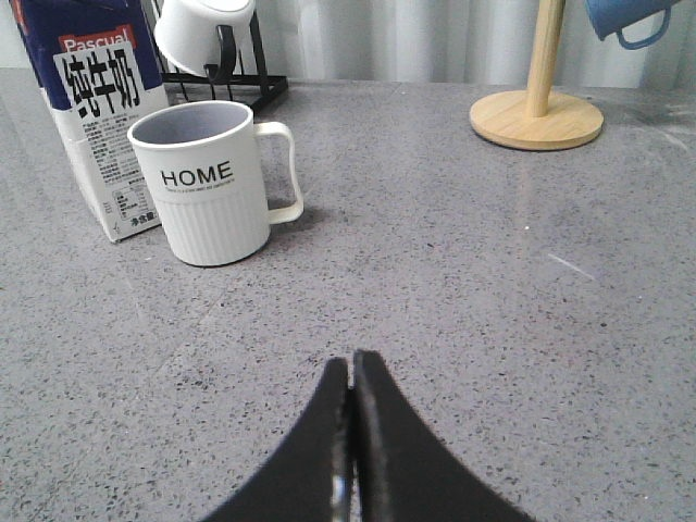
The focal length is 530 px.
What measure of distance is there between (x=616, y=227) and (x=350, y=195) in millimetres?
201

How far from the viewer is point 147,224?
41.8cm

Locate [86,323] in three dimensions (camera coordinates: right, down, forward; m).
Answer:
(-0.166, 0.046, 0.335)

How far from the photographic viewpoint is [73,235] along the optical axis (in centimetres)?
43.0

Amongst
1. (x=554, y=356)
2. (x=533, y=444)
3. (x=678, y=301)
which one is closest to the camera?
(x=533, y=444)

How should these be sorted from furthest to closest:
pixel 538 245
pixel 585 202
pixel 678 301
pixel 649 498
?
pixel 585 202
pixel 538 245
pixel 678 301
pixel 649 498

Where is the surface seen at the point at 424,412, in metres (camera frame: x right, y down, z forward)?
(0.035, 0.079, 0.259)

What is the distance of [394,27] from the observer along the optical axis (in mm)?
666

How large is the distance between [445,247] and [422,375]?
119mm

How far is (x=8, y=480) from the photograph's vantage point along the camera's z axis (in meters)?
0.245

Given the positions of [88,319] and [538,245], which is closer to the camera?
[88,319]

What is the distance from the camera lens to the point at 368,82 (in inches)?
27.33

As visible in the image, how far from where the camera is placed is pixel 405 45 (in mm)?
668

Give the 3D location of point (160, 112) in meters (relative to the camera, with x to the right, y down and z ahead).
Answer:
(-0.130, -0.093, 0.363)

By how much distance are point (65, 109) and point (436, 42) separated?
17.96 inches

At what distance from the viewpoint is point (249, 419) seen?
263 mm

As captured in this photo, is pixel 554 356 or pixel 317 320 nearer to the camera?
pixel 554 356

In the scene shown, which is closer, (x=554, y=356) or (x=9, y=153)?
(x=554, y=356)

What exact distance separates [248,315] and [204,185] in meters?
0.086

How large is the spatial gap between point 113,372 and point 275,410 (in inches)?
3.92

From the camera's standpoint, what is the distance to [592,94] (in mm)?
585

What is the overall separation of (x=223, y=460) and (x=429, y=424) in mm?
96

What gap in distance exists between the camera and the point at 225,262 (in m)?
0.371
